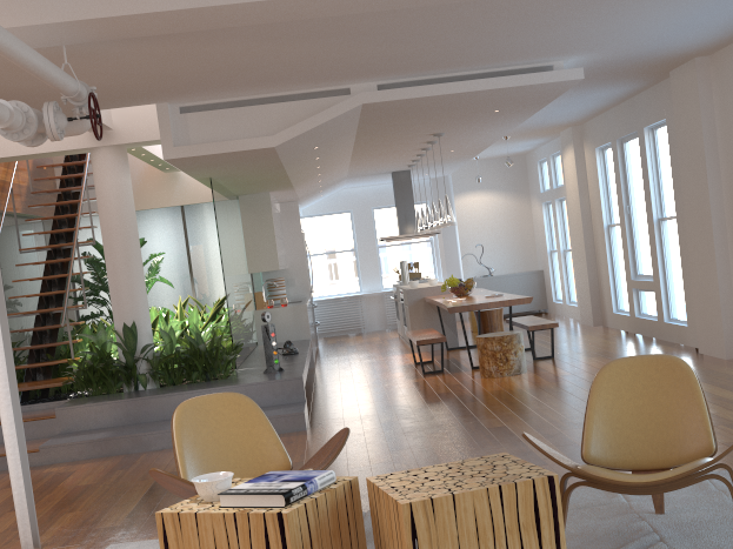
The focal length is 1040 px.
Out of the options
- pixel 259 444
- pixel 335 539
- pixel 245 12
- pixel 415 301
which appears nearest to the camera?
pixel 335 539

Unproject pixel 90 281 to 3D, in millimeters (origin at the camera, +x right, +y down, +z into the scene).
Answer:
(-3606, 98, 13762)

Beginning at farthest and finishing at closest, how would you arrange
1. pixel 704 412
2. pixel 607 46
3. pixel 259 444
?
1. pixel 607 46
2. pixel 259 444
3. pixel 704 412

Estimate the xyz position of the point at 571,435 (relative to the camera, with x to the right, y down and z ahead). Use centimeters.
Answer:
(133, 105, 671)

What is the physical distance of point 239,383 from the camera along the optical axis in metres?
8.92

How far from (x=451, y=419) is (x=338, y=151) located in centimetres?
412

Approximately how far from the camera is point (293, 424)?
8.29 meters

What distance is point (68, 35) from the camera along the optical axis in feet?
17.9

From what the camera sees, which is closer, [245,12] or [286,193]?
[245,12]

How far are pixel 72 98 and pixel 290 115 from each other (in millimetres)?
2867

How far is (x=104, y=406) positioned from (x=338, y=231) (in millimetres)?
9945

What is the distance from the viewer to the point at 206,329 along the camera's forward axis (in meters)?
10.2

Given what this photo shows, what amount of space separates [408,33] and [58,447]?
13.9 feet

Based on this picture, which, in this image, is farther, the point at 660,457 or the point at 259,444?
the point at 259,444

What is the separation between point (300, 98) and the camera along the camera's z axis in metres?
8.52

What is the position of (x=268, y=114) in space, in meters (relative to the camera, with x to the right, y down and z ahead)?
(-0.78, -1.28, 8.48)

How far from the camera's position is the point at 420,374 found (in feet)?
36.4

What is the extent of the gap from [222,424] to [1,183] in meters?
7.21

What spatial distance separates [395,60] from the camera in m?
7.67

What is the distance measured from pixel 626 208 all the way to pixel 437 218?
7.66ft

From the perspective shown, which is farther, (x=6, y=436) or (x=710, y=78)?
(x=710, y=78)

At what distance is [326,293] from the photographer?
18406mm

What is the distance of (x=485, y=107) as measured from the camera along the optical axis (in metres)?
9.51
